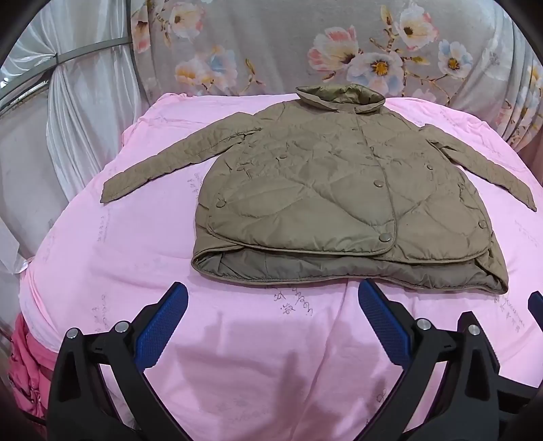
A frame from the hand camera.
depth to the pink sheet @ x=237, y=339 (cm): 17.9
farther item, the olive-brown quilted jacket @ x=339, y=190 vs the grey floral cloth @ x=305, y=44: grey floral cloth
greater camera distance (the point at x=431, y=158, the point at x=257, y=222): point at x=431, y=158
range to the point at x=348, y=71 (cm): 56.7
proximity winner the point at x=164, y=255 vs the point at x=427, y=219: point at x=427, y=219
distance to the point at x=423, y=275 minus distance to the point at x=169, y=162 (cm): -25.5
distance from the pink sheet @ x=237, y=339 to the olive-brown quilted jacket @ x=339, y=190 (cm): 20.1
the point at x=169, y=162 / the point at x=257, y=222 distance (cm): 32.5
